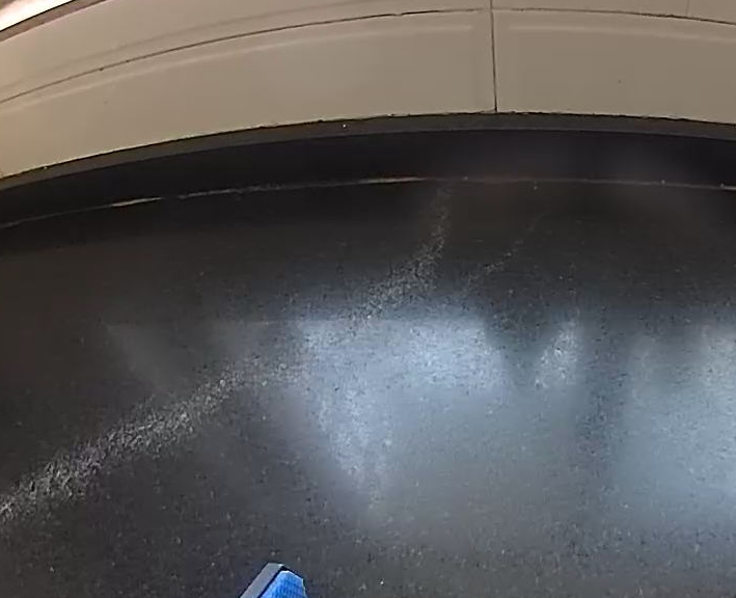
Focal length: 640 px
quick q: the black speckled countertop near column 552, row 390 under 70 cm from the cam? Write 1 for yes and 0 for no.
1
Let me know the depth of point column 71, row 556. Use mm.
Approximately 294 mm.
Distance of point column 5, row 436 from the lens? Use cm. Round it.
I'd estimate 36 cm.
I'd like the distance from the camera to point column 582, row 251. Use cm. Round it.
Maybe 35 cm.
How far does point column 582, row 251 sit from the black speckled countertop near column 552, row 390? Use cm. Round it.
It's about 10 cm.
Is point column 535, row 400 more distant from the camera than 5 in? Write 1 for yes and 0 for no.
1
